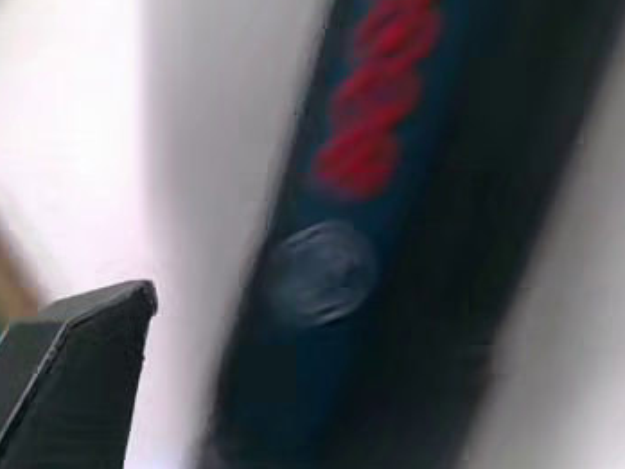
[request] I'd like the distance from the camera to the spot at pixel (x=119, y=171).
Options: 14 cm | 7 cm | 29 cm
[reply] 14 cm
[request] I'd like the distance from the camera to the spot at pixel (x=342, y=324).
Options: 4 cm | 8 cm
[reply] 8 cm
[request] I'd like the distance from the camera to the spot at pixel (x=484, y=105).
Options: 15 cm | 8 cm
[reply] 8 cm
